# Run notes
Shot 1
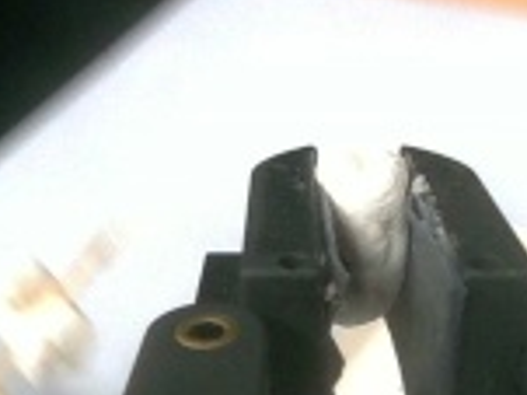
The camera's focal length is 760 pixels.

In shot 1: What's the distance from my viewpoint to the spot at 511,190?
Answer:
The depth is 33.2 centimetres.
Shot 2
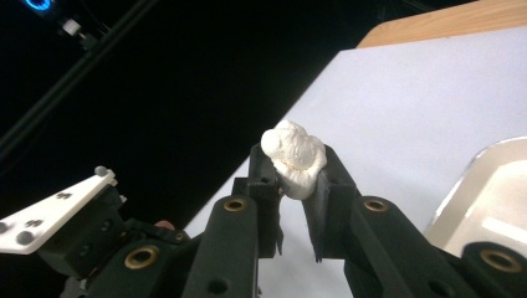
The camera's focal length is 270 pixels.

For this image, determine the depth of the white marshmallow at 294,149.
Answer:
Somewhere near 9.1 centimetres.
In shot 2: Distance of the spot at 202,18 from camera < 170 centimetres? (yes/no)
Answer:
Yes.
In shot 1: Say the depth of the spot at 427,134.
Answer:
Depth: 37.7 centimetres.
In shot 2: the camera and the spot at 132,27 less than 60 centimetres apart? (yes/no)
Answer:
No.
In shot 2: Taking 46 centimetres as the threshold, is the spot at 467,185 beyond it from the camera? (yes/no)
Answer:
No.
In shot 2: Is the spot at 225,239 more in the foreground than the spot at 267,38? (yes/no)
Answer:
Yes.
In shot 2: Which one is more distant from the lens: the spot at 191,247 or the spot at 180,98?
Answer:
the spot at 180,98
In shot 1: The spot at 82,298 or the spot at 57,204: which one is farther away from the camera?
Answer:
It would be the spot at 57,204.
